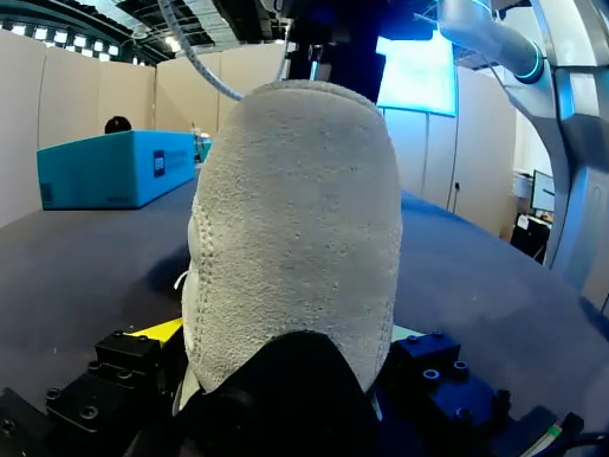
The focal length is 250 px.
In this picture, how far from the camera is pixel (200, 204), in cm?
8.1 centimeters.
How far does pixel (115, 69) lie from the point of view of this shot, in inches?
61.5 inches.
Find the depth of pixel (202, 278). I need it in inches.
3.1 inches.
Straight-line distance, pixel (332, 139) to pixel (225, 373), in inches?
3.4 inches.
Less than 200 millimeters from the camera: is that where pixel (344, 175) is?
Yes.
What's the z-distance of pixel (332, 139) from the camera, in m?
0.078 meters.
